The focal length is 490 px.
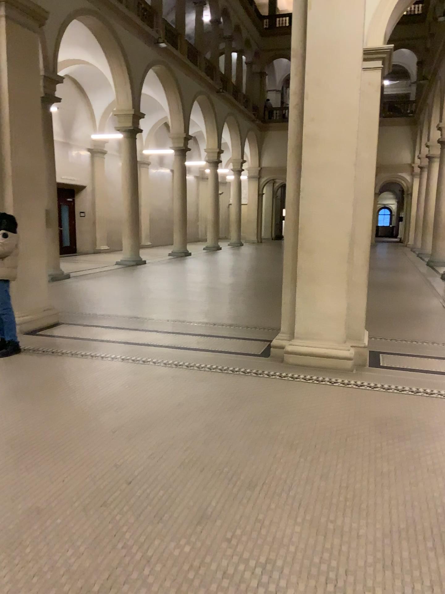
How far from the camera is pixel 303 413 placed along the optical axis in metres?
3.92

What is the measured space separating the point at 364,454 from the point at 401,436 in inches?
17.7

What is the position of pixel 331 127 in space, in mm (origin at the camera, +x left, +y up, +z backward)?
(-1085, 1606, -4863)

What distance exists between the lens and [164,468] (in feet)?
9.96

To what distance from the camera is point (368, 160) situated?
4.98 m

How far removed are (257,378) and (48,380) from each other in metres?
1.97

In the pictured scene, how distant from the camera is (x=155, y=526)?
247 cm

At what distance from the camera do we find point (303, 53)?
15.8 feet

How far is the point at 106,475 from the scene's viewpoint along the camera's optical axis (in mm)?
2945

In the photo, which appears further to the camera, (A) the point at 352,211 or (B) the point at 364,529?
(A) the point at 352,211

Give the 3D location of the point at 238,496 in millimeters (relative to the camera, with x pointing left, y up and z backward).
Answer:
(-96, -1149, -2748)

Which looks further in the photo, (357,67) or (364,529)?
(357,67)

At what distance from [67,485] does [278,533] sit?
1241 mm

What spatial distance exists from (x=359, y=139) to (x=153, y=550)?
4109 mm

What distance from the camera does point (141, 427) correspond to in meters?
3.63

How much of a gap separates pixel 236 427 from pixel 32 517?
1.57 metres

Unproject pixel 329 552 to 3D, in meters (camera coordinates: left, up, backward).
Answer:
(-0.50, -1.23, -2.31)

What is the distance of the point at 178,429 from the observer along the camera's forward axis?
142 inches

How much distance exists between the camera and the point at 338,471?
120 inches

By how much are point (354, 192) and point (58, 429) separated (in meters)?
3.50
